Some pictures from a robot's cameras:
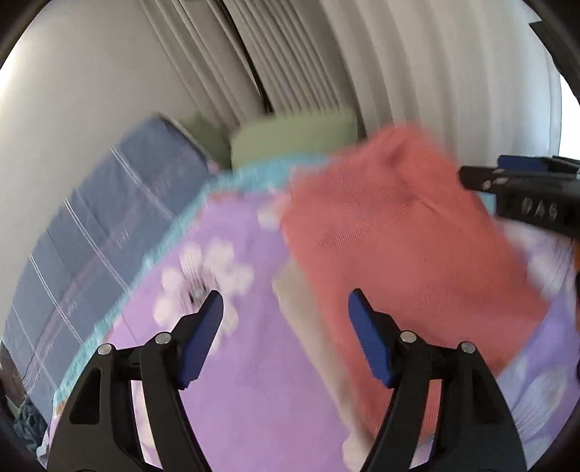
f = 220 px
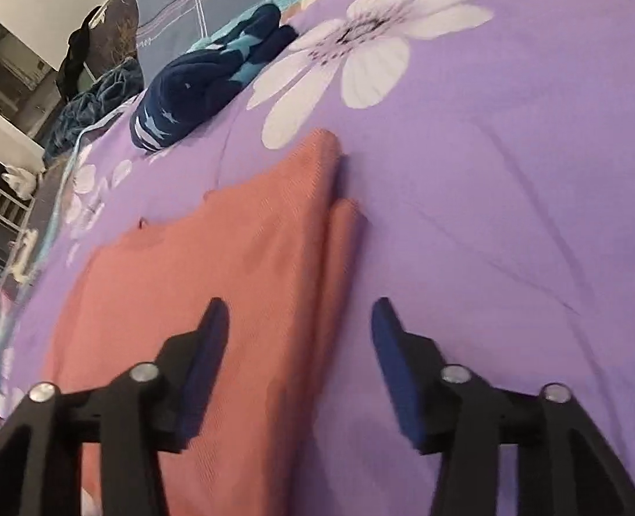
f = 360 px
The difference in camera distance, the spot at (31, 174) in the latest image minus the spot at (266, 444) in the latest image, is 2.316 m.
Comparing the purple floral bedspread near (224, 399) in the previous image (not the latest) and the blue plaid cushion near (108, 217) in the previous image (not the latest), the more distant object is the blue plaid cushion.
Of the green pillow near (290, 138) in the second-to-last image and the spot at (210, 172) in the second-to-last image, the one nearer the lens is the green pillow near (290, 138) in the second-to-last image.
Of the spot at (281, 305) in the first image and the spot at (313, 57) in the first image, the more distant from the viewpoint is the spot at (313, 57) in the first image.
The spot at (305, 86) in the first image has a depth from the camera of 0.653 m.
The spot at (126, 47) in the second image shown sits 1.008 m from the camera.
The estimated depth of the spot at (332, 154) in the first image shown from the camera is 0.562 m.
